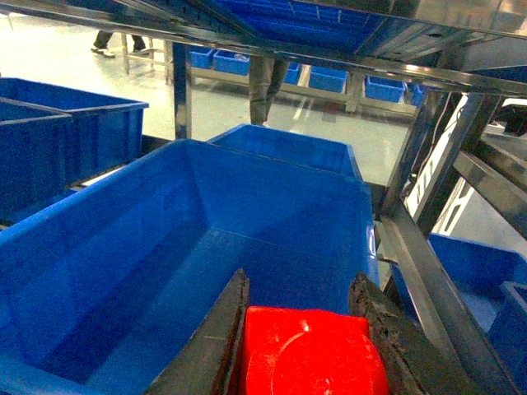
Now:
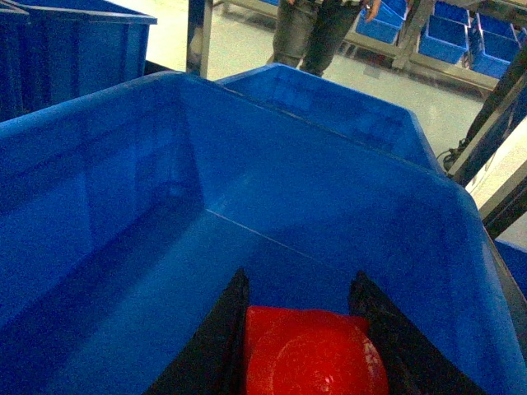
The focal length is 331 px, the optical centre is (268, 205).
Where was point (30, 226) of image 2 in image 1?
[118, 233]
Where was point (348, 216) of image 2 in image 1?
[303, 214]
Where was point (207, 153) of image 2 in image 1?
[207, 188]
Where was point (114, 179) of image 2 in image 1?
[154, 208]
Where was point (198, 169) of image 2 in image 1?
[201, 200]
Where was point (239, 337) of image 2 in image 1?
on the gripper
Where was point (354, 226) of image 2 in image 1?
[308, 220]
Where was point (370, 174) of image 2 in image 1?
[310, 183]
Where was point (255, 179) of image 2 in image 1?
[240, 200]
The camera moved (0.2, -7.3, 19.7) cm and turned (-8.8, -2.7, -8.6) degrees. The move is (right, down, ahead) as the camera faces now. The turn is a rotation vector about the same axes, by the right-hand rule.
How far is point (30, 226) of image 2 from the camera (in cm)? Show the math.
In image 1: (118, 233)
Lens distortion: small
With the camera's turn undone = (118, 233) rotated by (8.8, 2.7, 8.6) degrees = (137, 161)
Parallax in x = 137 - 30 = 107 px
Pixels from centre = 137 - 268 = -131 px
Depth = (focal length · move right - pixels from centre · move ahead) / parallax = (331 · 0.2 - (-131) · 19.7) / 107 = (66.2 - (-2580.7)) / 107 = 2646.9 / 107 = 24.7 cm
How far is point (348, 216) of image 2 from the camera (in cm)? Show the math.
In image 1: (303, 214)
Lens distortion: small
With the camera's turn undone = (303, 214) rotated by (8.8, 2.7, 8.6) degrees = (321, 169)
Parallax in y = 169 - 216 = -47 px
Pixels from centre = 169 - 205 = -36 px
Depth = (focal length · move down - pixels from centre · move ahead) / parallax = (331 · (-7.3) - (-36) · 19.7) / (-47) = (-2416.3 - (-709.2)) / (-47) = -1707.1 / (-47) = 36.3 cm
